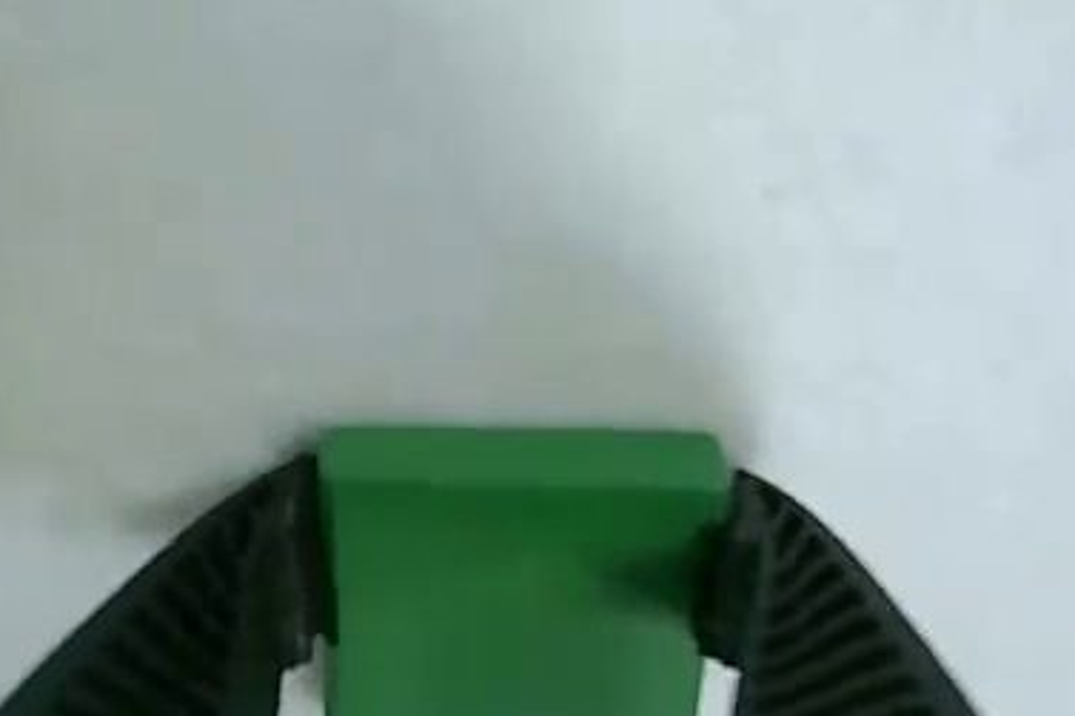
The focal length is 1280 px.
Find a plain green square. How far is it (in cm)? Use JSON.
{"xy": [520, 600], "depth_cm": 13.1}
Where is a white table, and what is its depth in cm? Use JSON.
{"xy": [477, 18], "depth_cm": 11.2}
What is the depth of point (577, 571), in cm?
12.9
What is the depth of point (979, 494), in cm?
13.9
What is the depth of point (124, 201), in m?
0.12
